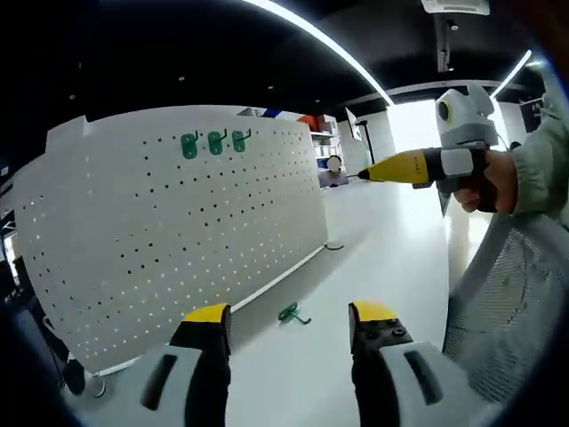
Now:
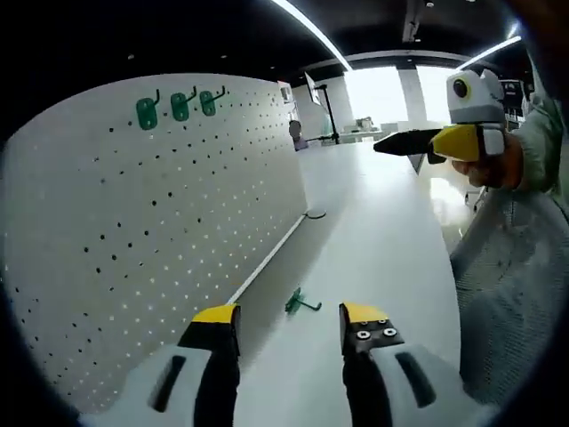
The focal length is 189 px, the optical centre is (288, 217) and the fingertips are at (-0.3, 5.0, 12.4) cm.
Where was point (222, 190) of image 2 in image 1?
[245, 214]
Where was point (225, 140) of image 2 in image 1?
[252, 172]
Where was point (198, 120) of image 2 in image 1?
[230, 155]
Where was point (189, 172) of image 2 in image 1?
[219, 195]
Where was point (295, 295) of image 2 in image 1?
[290, 307]
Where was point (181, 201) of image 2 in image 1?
[209, 218]
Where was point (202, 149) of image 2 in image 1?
[231, 178]
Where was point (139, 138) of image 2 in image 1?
[181, 164]
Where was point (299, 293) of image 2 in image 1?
[295, 307]
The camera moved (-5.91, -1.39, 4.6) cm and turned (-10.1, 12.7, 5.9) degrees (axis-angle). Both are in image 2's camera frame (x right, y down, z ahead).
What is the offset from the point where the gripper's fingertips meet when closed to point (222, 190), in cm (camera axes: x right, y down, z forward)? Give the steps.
Match in image 1: (245, 214)
Lens distortion: too large to triangulate
Depth by eye ≈ 27.3 cm
Right of the camera ≈ -10.0 cm
Down from the camera ≈ -4.1 cm
Offset = (right, down, depth) − fingertips = (-10.0, -4.1, 27.3) − (-0.3, 5.0, 12.4) = (-9.7, -9.1, 14.9) cm
Between the fingers? no
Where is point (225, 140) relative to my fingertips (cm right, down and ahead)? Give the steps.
Match in image 1: (252, 172)
Lens distortion: too large to triangulate
Depth by eye ≈ 26.8 cm
Right of the camera ≈ -9.9 cm
Down from the camera ≈ -12.2 cm
Offset = (right, down, depth) − fingertips = (-9.9, -12.2, 26.8) − (-0.3, 5.0, 12.4) = (-9.6, -17.2, 14.4) cm
Between the fingers? no
